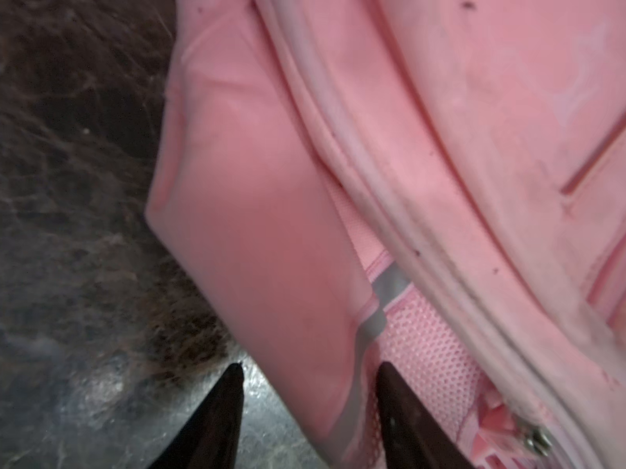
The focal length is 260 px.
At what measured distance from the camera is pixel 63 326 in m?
0.09

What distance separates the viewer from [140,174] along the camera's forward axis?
0.09 meters

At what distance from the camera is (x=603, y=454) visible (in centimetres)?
8.9

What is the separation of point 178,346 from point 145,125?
7.5 centimetres

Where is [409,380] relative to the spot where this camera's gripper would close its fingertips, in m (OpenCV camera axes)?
(0.042, 0.007, 0.014)

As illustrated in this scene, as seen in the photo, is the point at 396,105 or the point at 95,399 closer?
the point at 396,105

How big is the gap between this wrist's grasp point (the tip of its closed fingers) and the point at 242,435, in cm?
4.7

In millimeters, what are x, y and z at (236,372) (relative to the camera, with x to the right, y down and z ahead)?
(-26, 43, 90)

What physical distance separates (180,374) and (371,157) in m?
0.10

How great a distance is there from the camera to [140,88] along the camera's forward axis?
85 millimetres

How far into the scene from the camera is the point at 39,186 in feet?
0.26

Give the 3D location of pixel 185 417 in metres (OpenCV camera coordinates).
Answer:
(-0.050, 0.067, 0.104)

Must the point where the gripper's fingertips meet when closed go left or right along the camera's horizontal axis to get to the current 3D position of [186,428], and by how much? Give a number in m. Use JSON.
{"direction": "left", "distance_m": 0.029}

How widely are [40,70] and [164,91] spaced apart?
3.3 cm

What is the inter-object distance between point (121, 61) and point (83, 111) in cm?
1.9

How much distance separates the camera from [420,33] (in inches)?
2.58

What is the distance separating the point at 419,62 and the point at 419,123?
14 millimetres

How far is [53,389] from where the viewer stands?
86mm

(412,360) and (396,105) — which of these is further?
(412,360)

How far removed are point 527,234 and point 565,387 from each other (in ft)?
0.16

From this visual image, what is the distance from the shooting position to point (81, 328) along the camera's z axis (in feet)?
0.28

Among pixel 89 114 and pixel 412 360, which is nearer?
pixel 89 114

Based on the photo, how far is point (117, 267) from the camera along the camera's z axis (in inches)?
3.49

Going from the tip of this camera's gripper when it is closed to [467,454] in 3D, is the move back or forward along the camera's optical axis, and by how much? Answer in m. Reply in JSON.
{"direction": "forward", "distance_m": 0.018}

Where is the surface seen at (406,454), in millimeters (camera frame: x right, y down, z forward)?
(25, 56, 74)
